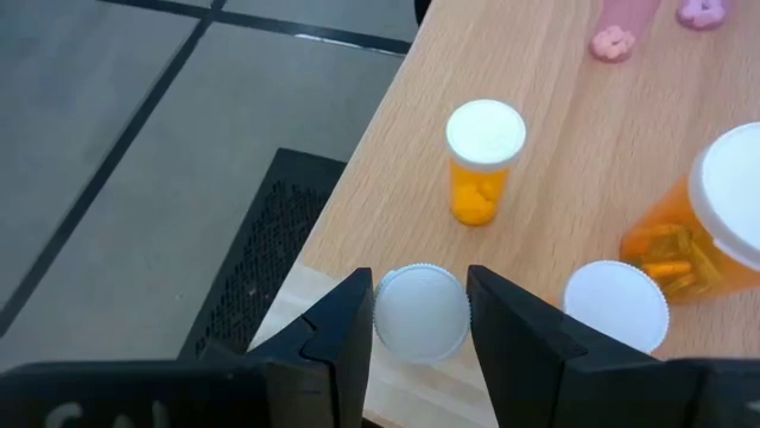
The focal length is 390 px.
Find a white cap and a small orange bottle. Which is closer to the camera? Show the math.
White cap: at (613, 296), depth ≈ 10.5 cm
Small orange bottle: at (487, 132), depth ≈ 13.1 cm
Comparison: 10.5 < 13.1
Closer to the camera: white cap
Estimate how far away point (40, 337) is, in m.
1.291
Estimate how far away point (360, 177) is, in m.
0.201
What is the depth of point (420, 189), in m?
0.193
